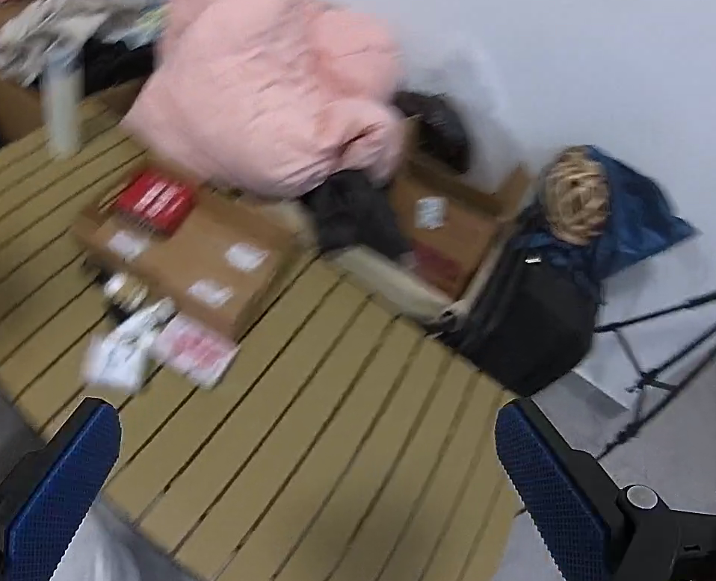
<question>farther from camera: the spot at pixel (16,367) than the spot at pixel (574,164)?</question>
<answer>nope</answer>
<question>Let me know the depth of the spot at pixel (481,66). Answer in inches. Reply in plain English.</question>
<answer>Measured from the camera, the spot at pixel (481,66) is 38.4 in away.</answer>
<question>The spot at pixel (314,221) and the spot at pixel (200,451): which of them is farther from the lens? Reply in plain English.</question>
<answer>Between the spot at pixel (314,221) and the spot at pixel (200,451), the object deeper in the scene is the spot at pixel (314,221).</answer>
<question>How far into the scene is the spot at pixel (542,32), counting from the camera in inches? Reply in plain English.</question>
<answer>The estimated depth of the spot at pixel (542,32) from the camera is 34.0 in.</answer>
<question>Is the spot at pixel (575,82) out past 20 in from the camera?</question>
<answer>yep</answer>
<question>The spot at pixel (16,367) to the spot at pixel (200,451), how far in inches? Reply in plain English.</question>
<answer>The distance of the spot at pixel (16,367) from the spot at pixel (200,451) is about 11.4 in.</answer>
